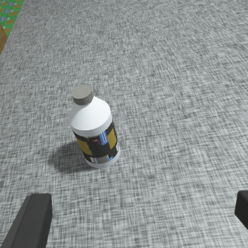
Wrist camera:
Measure how far the bottle seen at (x=93, y=127) is from the gripper's fingertips. The fingertips are 25.0cm from the bottle seen at (x=93, y=127).
